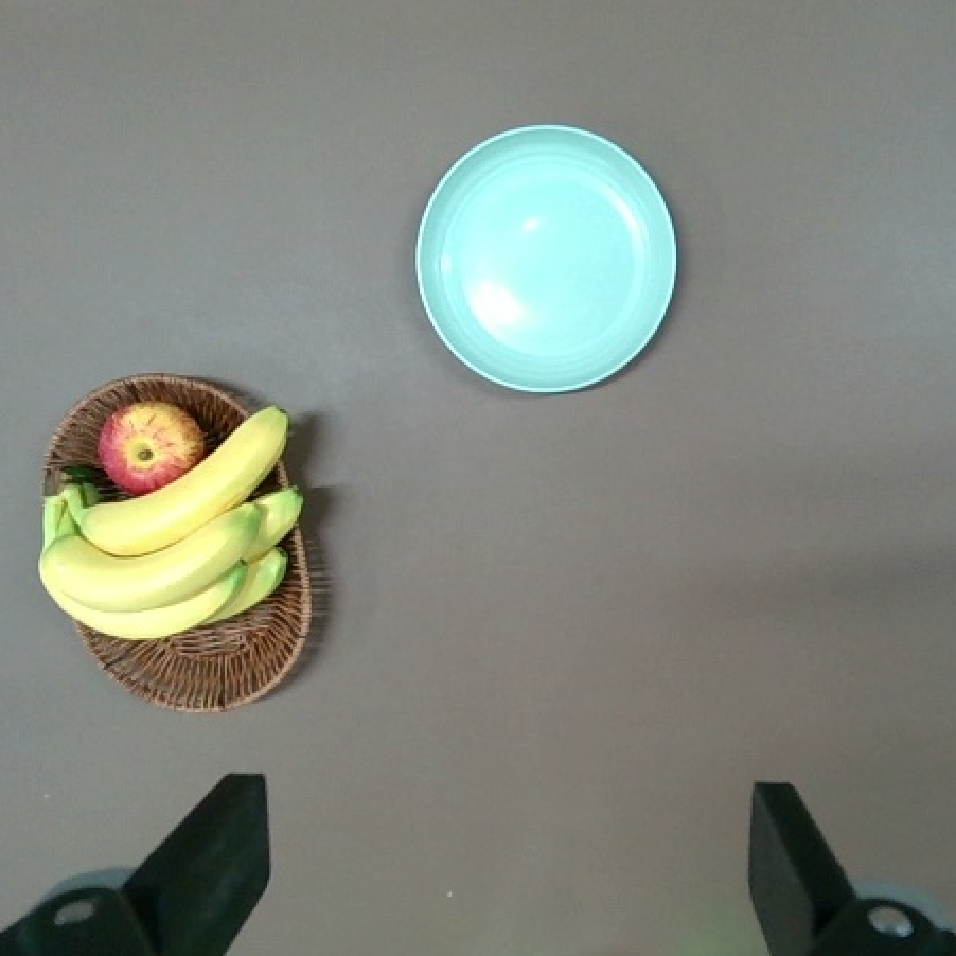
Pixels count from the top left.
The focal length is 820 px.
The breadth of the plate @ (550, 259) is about 20.0cm.
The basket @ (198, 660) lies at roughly 70.2cm from the camera.
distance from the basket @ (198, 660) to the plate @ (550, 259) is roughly 44.8cm
